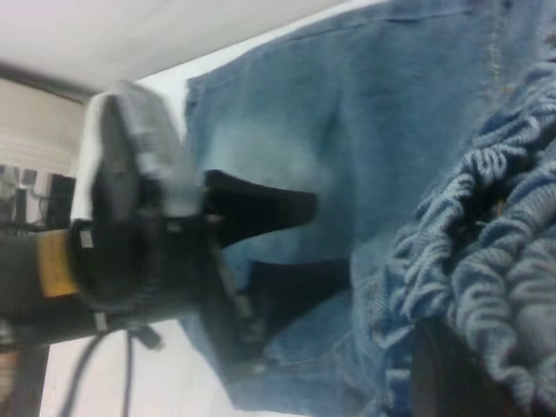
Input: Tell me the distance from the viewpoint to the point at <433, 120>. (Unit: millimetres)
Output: 314 mm.
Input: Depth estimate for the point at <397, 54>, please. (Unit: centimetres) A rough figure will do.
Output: 34 cm.
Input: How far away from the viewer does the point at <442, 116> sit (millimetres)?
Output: 310 mm.
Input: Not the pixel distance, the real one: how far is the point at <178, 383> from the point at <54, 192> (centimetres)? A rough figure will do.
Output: 130 cm.
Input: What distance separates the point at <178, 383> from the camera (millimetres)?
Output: 510 mm.
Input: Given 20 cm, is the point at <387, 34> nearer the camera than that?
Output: No.
